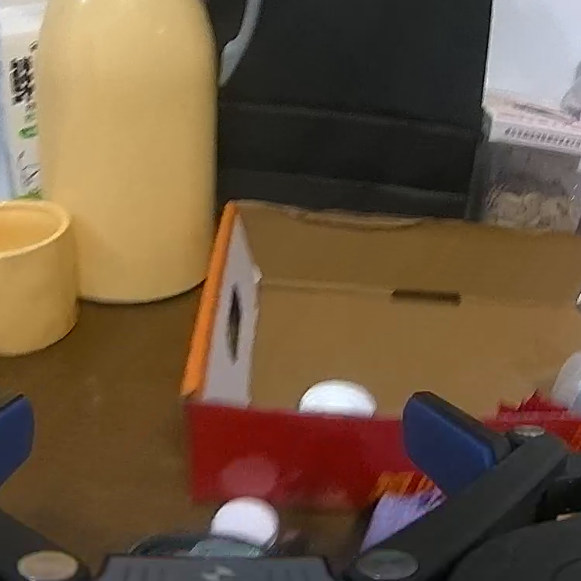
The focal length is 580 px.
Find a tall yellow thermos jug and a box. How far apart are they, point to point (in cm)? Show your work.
Tall yellow thermos jug: pixel (126, 81), depth ≈ 36.5 cm
Box: pixel (535, 158), depth ≈ 44.7 cm
Difference across the image ≈ 33.7 cm
Depth difference = 44.7 - 36.5 = 8.2 cm
Distance = sqrt(difference across the image^2 + depth difference^2) = sqrt(33.7^2 + 8.2^2) = 34.7 cm
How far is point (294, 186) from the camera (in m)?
0.528
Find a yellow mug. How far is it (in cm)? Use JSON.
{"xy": [5, 280], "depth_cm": 34.3}
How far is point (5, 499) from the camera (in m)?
0.259
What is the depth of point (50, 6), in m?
0.367
